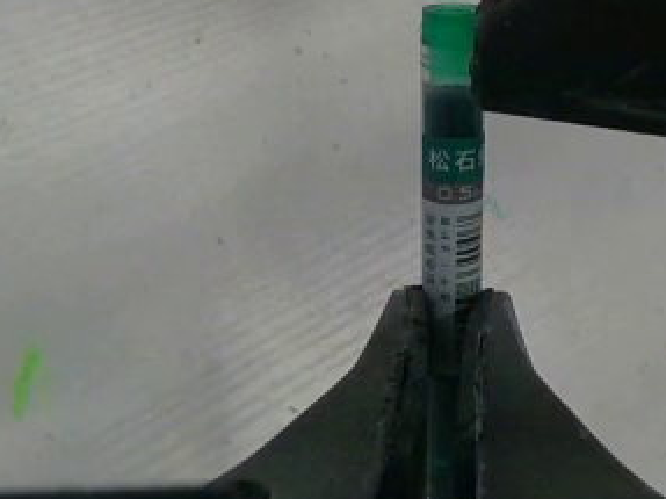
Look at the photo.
I need the actual distance from the point at (486,307) to the green pen at (453,179), not the on-screen one. [m] Digits only. Answer: 0.020
What's the additional depth of the point at (486,307) compared with the point at (527,100)? [m] Digits only. Answer: 0.022
Depth reading at the green pen at (453,179)? [m] Digits only. Answer: 0.125
Q: distance between the point at (286,316) and the point at (514,228)? [m] Digits only. Answer: 0.081
